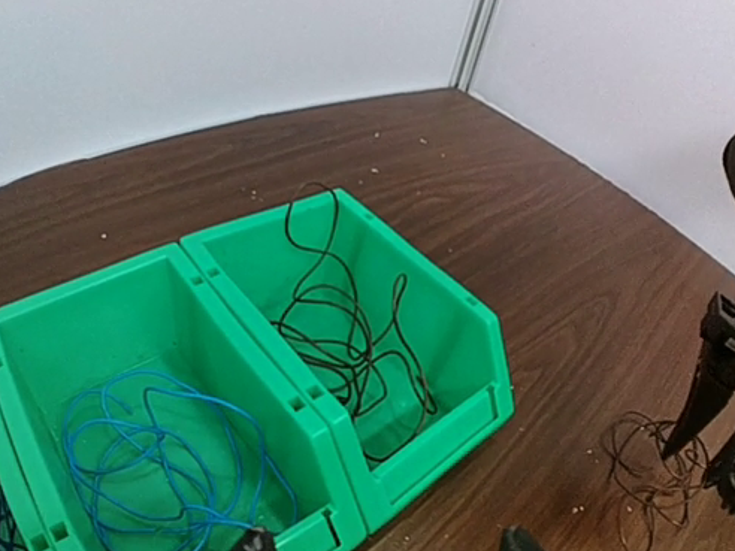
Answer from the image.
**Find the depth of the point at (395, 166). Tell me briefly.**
About 21.5 inches from the camera.

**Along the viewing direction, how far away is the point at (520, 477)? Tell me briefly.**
Close to 11.3 inches.

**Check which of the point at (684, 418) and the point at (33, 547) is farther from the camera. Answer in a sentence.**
The point at (684, 418), it's more distant.

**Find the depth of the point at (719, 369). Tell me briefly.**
8.5 inches or so.

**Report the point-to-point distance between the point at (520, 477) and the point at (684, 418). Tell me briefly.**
approx 4.3 inches

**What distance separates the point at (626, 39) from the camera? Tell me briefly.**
Close to 23.9 inches.

